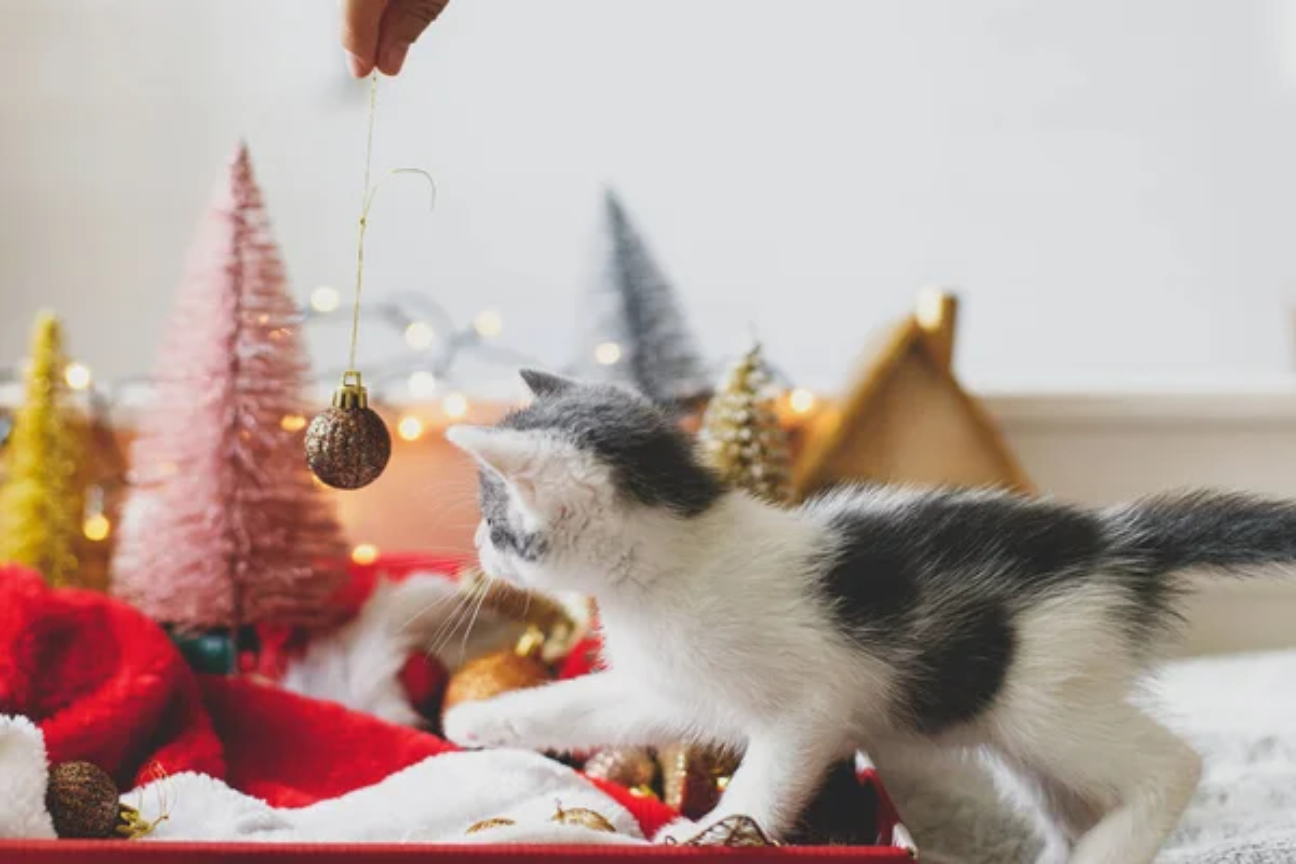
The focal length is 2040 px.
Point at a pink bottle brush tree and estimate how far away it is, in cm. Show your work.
Location: (230, 446)
Edge pixels: (225, 627), (243, 147)
Apparent span = sqrt((243 - 225)^2 + (627 - 147)^2) = 480 px
Physical span ≈ 17.2 cm
Distance = focal length * physical span / apparent span = 2040 * 17.2 / 480 = 73.1 cm
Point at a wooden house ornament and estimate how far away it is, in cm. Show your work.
Location: (910, 417)
Edge pixels: (795, 469), (966, 392)
Apparent span = sqrt((966 - 795)^2 + (469 - 392)^2) = 188 px
Physical span ≈ 7.8 cm
Distance = focal length * physical span / apparent span = 2040 * 7.8 / 188 = 84.6 cm
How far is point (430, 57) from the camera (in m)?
0.94
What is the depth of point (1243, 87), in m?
0.99
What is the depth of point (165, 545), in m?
0.73
